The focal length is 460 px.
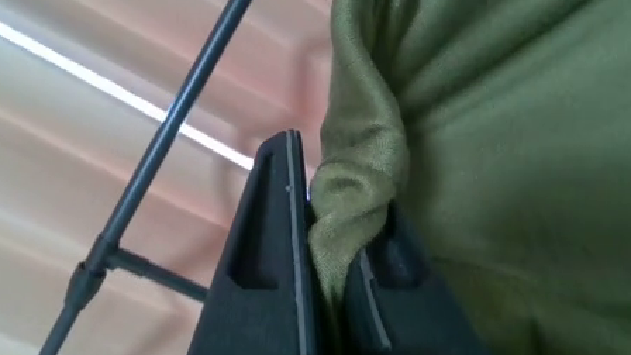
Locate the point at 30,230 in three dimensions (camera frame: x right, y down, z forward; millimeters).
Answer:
(-397, 74, 607)

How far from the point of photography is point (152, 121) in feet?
2.084

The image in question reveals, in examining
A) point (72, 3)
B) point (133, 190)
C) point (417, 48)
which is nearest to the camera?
point (417, 48)

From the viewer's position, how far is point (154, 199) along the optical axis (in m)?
0.678

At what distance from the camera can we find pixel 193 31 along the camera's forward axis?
0.643m

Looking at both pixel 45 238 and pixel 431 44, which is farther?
pixel 45 238

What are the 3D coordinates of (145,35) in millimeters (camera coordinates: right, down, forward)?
(-240, -201, 629)

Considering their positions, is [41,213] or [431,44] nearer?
[431,44]

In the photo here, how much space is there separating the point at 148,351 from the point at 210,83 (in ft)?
1.403

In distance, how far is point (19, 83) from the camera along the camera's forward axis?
0.576m

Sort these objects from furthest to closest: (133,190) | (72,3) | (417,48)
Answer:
(72,3) → (133,190) → (417,48)

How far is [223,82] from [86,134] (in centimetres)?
20.8

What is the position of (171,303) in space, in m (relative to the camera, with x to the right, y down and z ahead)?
(-0.231, 0.201, 0.721)

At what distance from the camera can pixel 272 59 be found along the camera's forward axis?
26.85 inches

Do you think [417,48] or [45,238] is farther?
[45,238]

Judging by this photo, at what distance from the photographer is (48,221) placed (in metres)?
0.614

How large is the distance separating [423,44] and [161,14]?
1.881 feet

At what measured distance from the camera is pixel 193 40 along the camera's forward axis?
64.8 centimetres

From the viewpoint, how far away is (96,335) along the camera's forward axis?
2.203ft

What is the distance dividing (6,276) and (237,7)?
1.647 ft

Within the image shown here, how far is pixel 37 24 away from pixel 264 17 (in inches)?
12.05

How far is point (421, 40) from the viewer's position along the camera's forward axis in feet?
0.472

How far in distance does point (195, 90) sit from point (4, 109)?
1.026 ft
